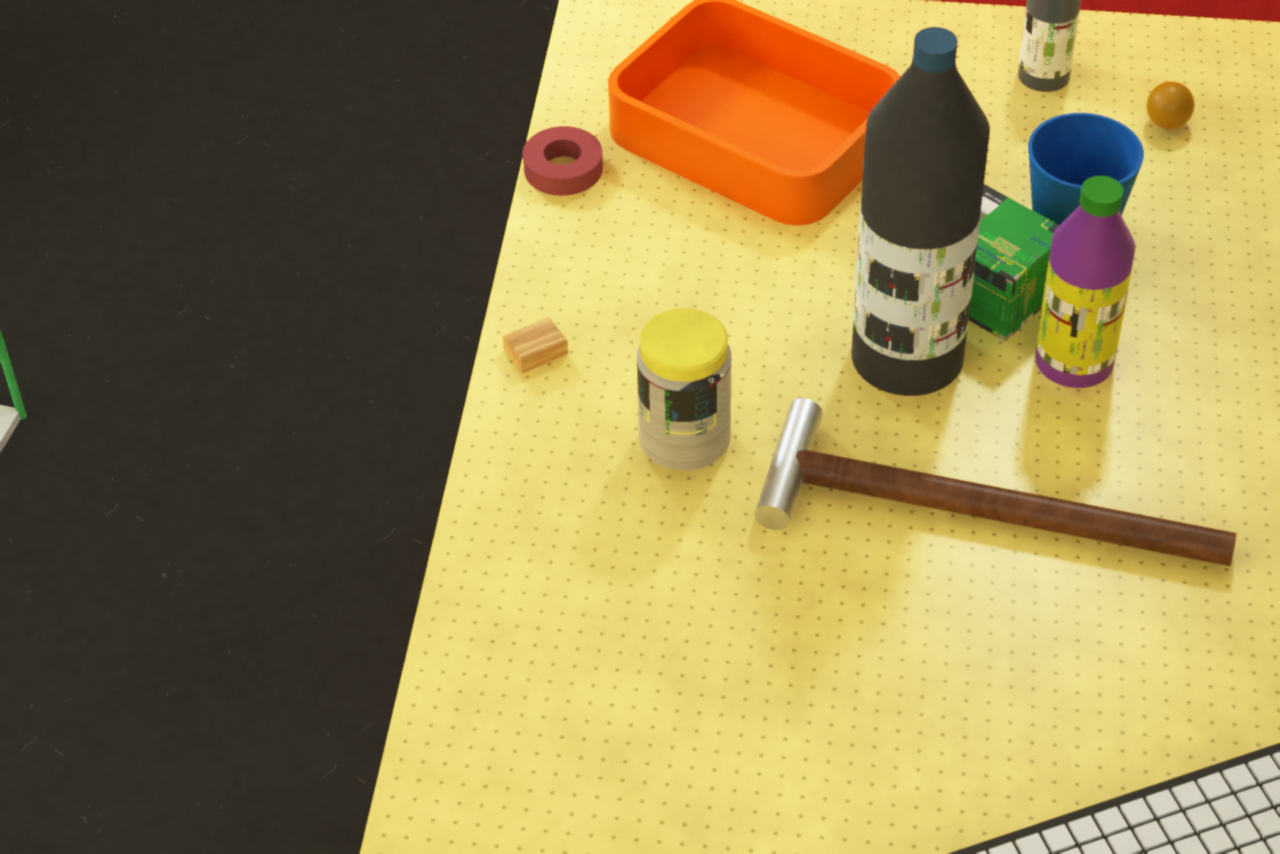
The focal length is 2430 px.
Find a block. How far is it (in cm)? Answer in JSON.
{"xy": [535, 344], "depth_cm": 188.6}
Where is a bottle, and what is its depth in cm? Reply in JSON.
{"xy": [919, 224], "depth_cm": 173.5}
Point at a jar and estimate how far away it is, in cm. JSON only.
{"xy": [684, 389], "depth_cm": 174.8}
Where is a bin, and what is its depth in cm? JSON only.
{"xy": [749, 108], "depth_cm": 209.5}
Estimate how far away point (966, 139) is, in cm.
169.6
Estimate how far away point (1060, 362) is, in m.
1.855
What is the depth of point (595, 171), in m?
2.028
